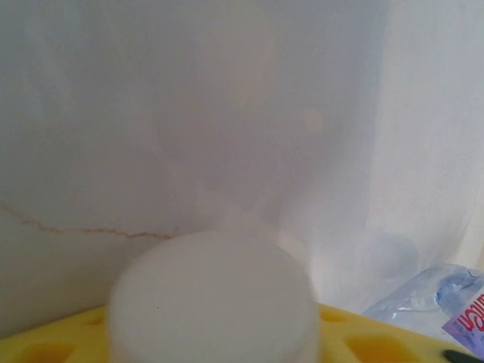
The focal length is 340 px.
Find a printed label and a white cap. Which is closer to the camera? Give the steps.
Printed label: at (465, 327), depth ≈ 16.9 cm
White cap: at (215, 308), depth ≈ 6.3 cm
Compare the depths: 6.3 < 16.9
Answer: white cap
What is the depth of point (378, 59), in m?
0.12
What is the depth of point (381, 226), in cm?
16.7
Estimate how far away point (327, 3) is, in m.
0.09
